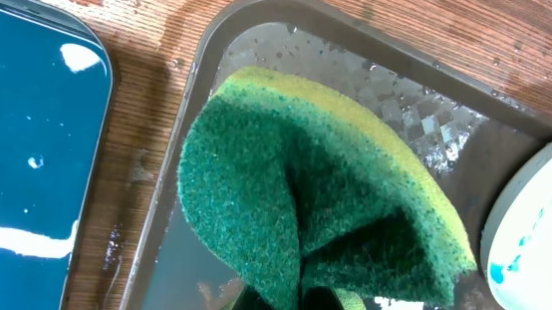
How much distance separates the camera from the spot at pixel [131, 48] (cm)? About 17.8 centimeters
Looking at this photo, what's the depth of the spot at pixel [301, 296] (cm)? About 7.6 centimeters
which of the spot at pixel [523, 30] and the spot at pixel [395, 225] does the camera see from farther away The spot at pixel [523, 30]
Tell me: the spot at pixel [28, 79] or the spot at pixel [486, 172], which is nearer the camera? The spot at pixel [28, 79]
Estimate how far from the lens the spot at pixel [450, 127] is. (Unit: cm) About 22.3 centimeters
